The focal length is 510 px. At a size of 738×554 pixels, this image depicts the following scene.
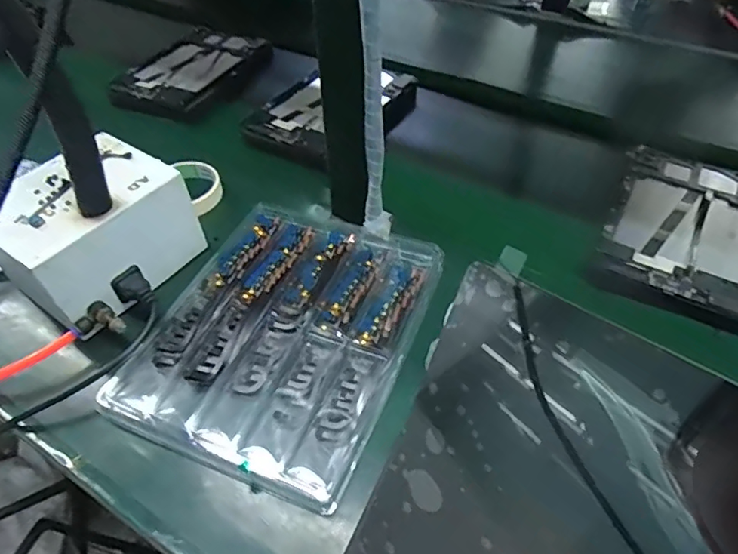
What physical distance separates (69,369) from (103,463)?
4.96 inches

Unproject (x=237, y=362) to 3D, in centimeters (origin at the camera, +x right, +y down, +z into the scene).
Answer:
(-11.7, 7.6, 45.4)

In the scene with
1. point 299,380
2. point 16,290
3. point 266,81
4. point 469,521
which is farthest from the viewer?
point 266,81

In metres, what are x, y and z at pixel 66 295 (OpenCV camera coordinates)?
(-0.271, 0.017, 0.458)

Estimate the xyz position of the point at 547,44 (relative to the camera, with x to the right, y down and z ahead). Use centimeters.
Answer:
(34.3, -44.7, 98.2)

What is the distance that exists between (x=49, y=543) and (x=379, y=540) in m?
0.657

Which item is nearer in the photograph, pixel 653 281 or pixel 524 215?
pixel 653 281

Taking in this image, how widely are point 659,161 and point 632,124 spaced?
2.444ft

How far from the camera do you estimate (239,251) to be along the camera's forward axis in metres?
0.540

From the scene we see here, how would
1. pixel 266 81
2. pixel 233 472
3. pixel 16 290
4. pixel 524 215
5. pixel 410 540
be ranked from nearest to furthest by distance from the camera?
pixel 410 540
pixel 233 472
pixel 16 290
pixel 266 81
pixel 524 215

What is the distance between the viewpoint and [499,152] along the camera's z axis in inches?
41.37

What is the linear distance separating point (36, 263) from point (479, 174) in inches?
32.62

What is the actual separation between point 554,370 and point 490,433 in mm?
39

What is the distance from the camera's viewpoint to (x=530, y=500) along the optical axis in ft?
0.635

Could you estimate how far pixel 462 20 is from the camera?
4.615 ft

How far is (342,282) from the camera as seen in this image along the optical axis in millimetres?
514

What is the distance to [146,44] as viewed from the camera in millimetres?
1132

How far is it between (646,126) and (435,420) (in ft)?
4.299

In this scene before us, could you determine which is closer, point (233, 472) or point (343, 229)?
point (233, 472)

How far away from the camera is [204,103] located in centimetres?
78.5

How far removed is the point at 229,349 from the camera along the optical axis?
0.461 meters

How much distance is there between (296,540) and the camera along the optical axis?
36.6 centimetres

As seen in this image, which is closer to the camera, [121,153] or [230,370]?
[230,370]
